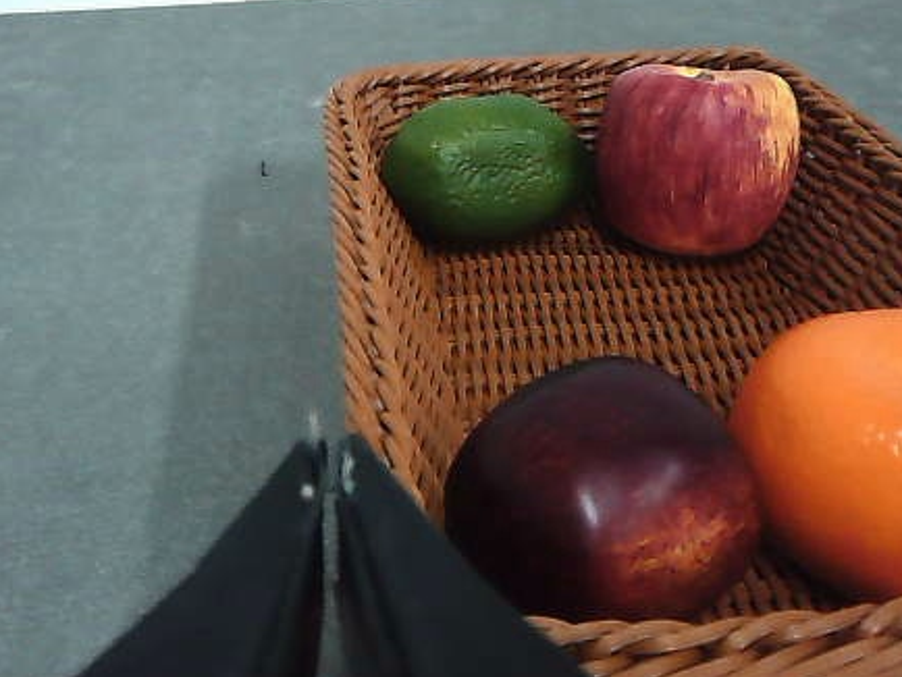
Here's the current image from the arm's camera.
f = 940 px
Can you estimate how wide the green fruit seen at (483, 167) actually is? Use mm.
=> About 73 millimetres across.
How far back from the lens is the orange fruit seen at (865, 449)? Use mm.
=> Somewhere near 208 millimetres.
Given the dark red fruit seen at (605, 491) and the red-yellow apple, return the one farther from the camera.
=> That would be the red-yellow apple.
